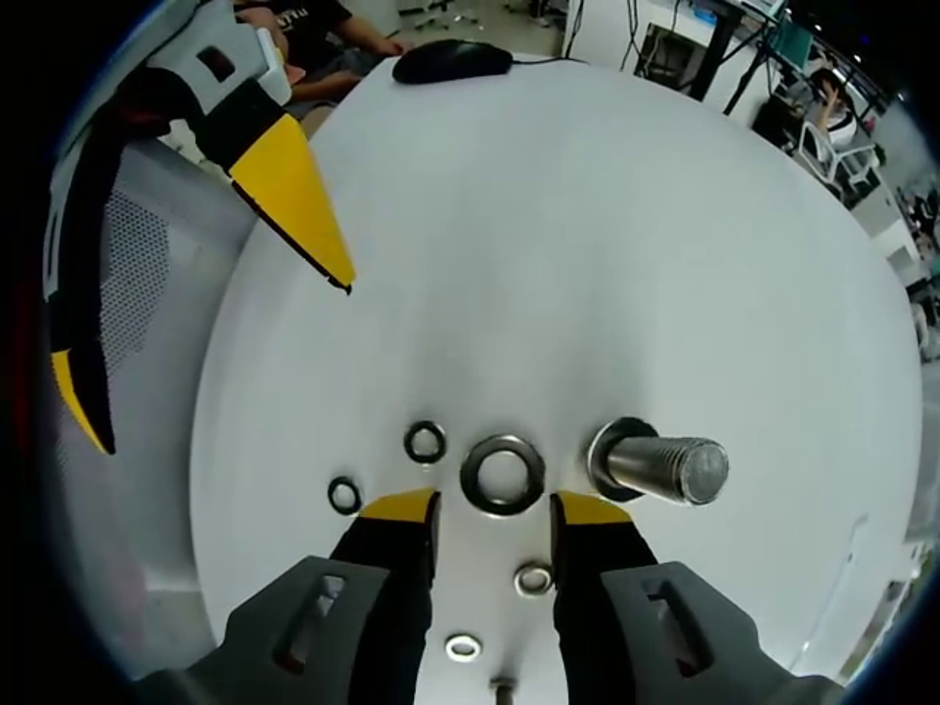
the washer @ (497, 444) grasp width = 3 cm
